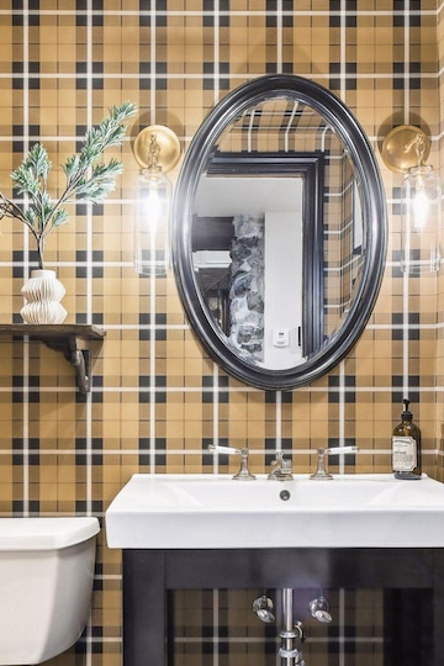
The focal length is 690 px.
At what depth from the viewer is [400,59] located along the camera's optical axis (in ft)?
6.79

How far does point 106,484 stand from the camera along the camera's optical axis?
199cm

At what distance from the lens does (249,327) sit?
78.5 inches

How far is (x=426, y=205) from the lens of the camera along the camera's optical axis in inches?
79.0

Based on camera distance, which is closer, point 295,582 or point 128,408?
point 295,582

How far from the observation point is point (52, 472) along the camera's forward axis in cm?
199

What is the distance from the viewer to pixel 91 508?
1.99 meters

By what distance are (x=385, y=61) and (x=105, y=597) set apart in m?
1.77

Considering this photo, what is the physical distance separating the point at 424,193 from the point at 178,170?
716 millimetres

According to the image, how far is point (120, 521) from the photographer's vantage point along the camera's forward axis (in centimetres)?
148

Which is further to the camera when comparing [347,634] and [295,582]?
[347,634]

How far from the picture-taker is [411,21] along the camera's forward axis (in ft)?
6.81

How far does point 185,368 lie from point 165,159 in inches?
23.8

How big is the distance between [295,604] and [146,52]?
1.66 m

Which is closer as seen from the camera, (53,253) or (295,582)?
(295,582)

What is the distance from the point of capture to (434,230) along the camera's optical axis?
2.06 meters

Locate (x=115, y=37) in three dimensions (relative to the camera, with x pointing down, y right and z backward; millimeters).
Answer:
(-863, -313, -2056)

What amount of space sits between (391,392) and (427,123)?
0.80 meters

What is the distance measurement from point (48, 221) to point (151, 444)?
0.70 m

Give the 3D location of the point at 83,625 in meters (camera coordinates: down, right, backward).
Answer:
(0.81, -0.38, -1.87)

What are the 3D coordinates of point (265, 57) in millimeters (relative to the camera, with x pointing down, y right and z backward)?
(-805, 128, -2059)
